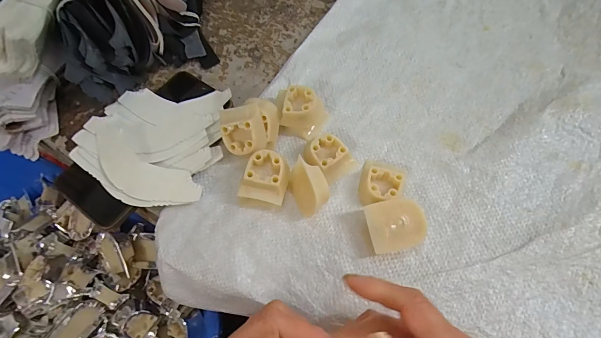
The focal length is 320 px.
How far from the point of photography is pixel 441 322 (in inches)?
6.64

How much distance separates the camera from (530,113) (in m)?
0.30

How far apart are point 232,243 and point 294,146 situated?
10.8 centimetres

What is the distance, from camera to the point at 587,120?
29.6 centimetres

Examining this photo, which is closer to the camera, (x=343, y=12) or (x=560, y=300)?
(x=560, y=300)

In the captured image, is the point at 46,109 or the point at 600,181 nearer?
the point at 600,181

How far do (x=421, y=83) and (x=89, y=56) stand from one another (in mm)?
320

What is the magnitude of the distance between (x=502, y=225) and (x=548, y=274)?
1.84 inches

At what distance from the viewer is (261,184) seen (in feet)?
0.84

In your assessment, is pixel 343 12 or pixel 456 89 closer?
pixel 456 89

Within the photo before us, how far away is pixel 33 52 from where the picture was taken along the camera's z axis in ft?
0.97

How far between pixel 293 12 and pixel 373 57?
0.392 feet

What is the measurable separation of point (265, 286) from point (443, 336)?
0.13m

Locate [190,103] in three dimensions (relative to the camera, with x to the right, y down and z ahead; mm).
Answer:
(-109, -65, 311)

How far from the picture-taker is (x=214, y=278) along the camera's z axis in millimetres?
253

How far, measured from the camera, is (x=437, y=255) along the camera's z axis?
258mm

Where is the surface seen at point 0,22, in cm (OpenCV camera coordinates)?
(-26.5, -12.9, 27.9)

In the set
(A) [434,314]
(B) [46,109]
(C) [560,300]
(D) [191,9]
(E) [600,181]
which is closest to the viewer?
(A) [434,314]

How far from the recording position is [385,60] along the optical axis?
341 mm

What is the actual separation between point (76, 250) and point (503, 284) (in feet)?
1.42

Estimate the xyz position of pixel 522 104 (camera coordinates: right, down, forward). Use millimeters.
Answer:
(221, -64, 314)

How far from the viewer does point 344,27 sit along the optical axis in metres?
0.36

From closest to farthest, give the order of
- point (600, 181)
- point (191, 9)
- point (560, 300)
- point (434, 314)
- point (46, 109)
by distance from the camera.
point (434, 314)
point (560, 300)
point (600, 181)
point (46, 109)
point (191, 9)
